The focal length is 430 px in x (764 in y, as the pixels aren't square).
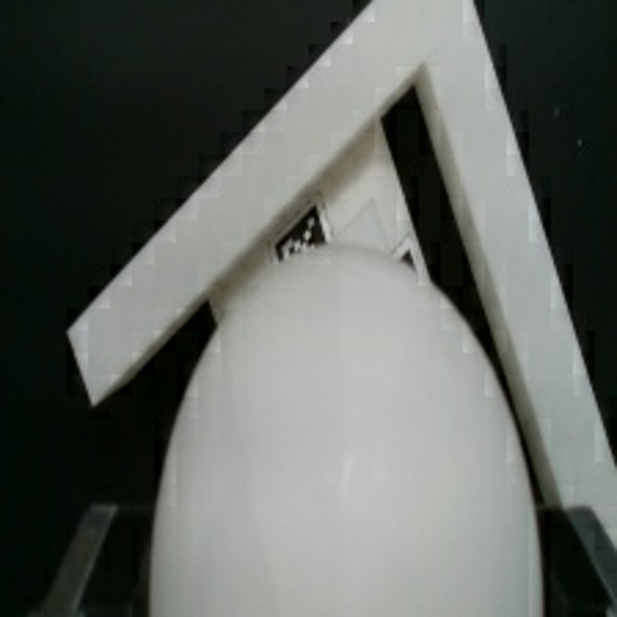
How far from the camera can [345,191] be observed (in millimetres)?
186

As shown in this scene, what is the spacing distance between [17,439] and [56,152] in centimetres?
8.1

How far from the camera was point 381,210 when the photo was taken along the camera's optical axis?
186mm

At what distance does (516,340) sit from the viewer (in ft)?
0.477

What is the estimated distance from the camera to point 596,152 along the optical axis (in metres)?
0.179

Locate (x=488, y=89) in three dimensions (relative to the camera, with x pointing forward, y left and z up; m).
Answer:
(0.155, -0.062, 0.043)

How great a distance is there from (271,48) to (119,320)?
0.090 metres

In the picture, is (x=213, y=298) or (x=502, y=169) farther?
(x=213, y=298)

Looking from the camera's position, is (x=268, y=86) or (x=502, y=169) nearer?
(x=502, y=169)

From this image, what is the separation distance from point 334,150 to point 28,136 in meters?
0.144

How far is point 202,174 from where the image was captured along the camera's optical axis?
0.194 m

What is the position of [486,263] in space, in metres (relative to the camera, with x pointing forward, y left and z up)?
(0.159, -0.063, 0.008)

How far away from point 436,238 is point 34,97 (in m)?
0.184

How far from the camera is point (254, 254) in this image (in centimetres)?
18.9

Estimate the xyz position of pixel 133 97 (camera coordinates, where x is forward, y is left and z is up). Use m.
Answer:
(0.195, 0.080, 0.052)

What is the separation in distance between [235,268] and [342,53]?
6.9cm

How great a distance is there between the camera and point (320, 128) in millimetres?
162

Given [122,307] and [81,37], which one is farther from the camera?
[81,37]

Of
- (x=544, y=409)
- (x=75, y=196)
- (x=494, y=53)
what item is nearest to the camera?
(x=544, y=409)

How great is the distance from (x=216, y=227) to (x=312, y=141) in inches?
1.63

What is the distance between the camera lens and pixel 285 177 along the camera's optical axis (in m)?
0.164

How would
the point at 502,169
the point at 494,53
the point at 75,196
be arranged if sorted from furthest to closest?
the point at 75,196 > the point at 494,53 > the point at 502,169

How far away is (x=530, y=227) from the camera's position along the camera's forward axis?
0.515ft
